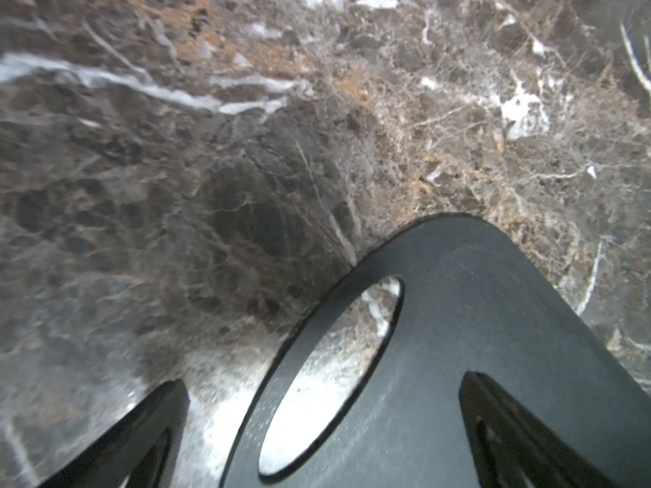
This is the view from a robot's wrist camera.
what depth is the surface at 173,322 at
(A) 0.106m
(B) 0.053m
A

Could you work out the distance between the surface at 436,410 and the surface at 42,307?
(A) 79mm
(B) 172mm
B

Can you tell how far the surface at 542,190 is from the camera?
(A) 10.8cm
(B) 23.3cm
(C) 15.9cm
C

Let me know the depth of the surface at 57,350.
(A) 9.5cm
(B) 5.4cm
A

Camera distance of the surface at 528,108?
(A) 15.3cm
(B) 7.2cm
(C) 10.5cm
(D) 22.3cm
A

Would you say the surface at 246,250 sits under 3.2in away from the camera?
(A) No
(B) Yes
A

